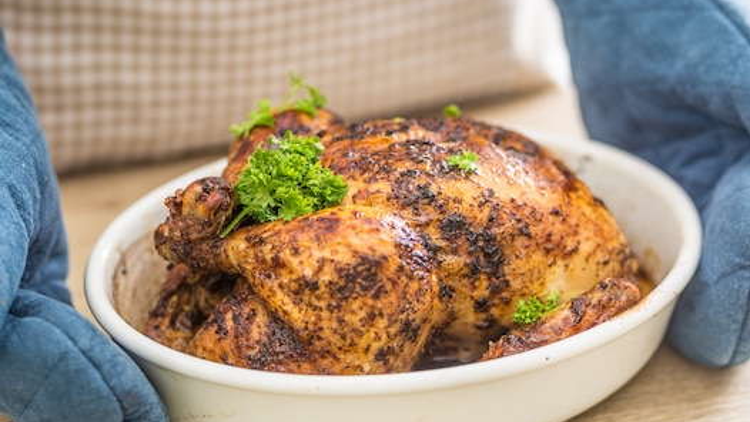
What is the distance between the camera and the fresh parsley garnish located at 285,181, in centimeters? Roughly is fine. 75
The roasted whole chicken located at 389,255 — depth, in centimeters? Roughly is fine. 73
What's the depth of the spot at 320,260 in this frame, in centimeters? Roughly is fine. 72
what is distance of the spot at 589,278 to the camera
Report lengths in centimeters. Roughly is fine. 79
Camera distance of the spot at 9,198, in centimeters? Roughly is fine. 72
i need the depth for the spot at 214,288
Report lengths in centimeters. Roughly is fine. 80
